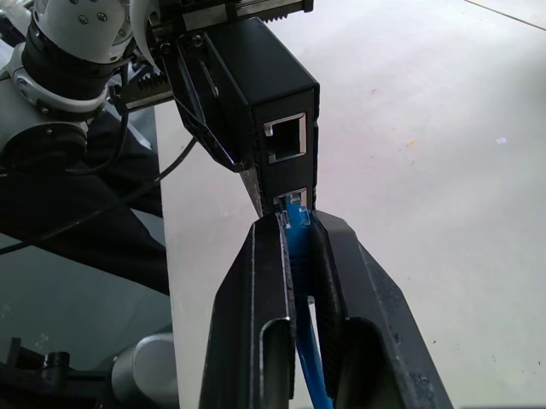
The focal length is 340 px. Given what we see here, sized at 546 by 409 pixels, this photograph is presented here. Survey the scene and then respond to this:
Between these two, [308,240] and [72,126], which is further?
[72,126]

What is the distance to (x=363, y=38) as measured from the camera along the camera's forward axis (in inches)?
15.22

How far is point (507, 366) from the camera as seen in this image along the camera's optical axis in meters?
0.171

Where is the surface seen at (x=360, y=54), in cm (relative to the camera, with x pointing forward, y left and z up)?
(37.2, -10.2, 16.6)

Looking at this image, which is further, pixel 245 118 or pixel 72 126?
pixel 72 126

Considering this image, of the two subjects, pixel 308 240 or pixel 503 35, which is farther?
pixel 503 35

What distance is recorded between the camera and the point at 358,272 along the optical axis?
0.067 m

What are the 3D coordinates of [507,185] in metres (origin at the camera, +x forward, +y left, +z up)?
(0.221, -0.159, 0.013)

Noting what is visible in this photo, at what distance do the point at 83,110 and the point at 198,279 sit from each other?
14.8cm

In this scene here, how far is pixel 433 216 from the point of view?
0.761 feet

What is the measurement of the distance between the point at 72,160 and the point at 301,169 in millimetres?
223

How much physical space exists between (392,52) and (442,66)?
62 millimetres

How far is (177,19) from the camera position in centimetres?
12.1

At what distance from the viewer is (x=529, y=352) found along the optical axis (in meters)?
0.170

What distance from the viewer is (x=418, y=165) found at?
0.854ft

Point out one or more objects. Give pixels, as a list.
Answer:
- blue Ethernet cable [299,256]

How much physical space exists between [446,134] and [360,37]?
19.1cm

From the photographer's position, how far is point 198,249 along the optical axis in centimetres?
26.9
